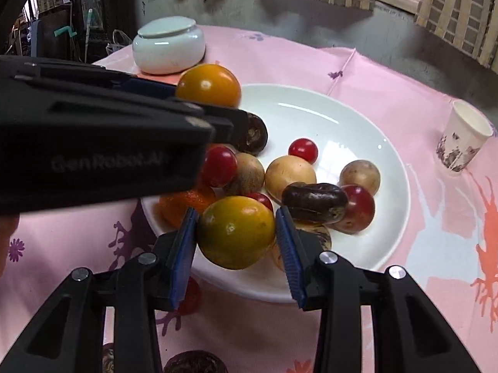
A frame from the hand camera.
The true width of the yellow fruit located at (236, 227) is 4cm.
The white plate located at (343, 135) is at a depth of 26cm.
